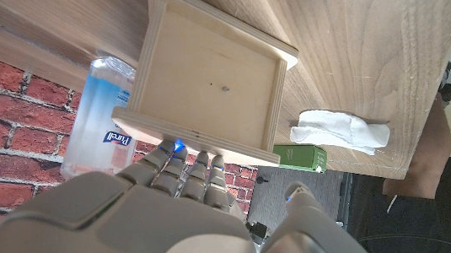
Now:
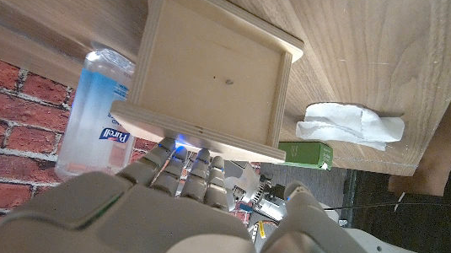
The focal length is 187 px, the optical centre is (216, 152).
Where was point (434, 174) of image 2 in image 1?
[426, 178]
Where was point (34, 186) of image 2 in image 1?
[36, 186]
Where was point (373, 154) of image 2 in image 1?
[365, 158]
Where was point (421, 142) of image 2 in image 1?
[408, 147]
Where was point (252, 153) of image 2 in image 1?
[247, 156]
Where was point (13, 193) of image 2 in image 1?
[16, 192]
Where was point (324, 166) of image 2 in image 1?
[318, 169]
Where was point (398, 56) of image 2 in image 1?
[378, 71]
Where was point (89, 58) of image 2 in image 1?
[95, 65]
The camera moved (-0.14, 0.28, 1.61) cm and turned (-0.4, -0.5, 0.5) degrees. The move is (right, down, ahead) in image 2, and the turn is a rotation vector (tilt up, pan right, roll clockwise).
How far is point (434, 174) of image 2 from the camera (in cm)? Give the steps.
Same point in image 1: (426, 178)
Lens distortion: small
Without the rotation = (426, 178) rotated by (0.4, 0.5, -0.5) degrees = (430, 175)
Disparity in x = 430 - 434 = -4 px, too small to triangulate
Estimated depth ~ 72.2 cm
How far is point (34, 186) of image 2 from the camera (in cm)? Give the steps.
Same point in image 1: (36, 186)
Lens distortion: small
Without the rotation = (36, 186) rotated by (0.4, 0.5, -0.5) degrees = (40, 186)
Disparity in x = 40 - 34 = 6 px, too small to triangulate
Estimated depth ~ 51.0 cm
